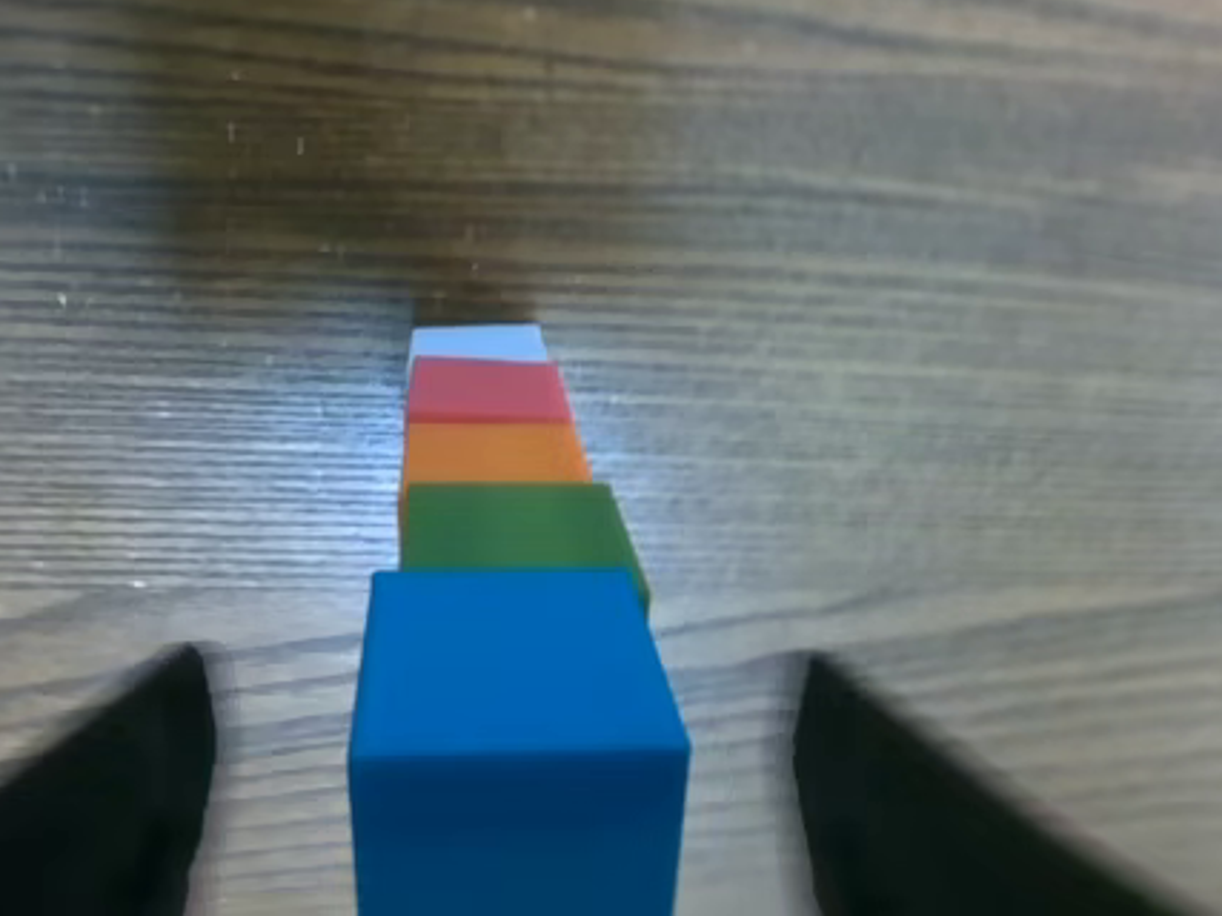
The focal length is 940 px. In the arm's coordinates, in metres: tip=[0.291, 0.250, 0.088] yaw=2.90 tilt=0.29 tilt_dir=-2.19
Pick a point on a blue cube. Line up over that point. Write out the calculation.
Blue cube: at (516, 742)
Where the gripper would land: (506, 688)
Error right in the picture ≈ 0.000 m
Error up in the picture ≈ 0.008 m (as if seen from straight overhead; perspective puts the point's pixel below the landing spot)
Picture right, in the arm's axes = (cos(yaw), sin(yaw)) = (cos(2.90), sin(2.90)) = (-0.971, 0.239)
Picture up, in the arm's axes = (-sin(yaw), cos(yaw)) = (-0.239, -0.971)
Move = error right · picture right + error up · picture up = 0.000 · (-0.971, 0.239) + 0.008 · (-0.239, -0.971) = (-0.002, -0.008) m
Target = tip + move = (0.291, 0.250) + (-0.002, -0.008) = (0.289, 0.242) m
Distance to move = √((-0.002)² + (-0.008)²) = 0.008 m
Lined up to begin with (within 0.02 m)? 0.008 < 0.02, so yes
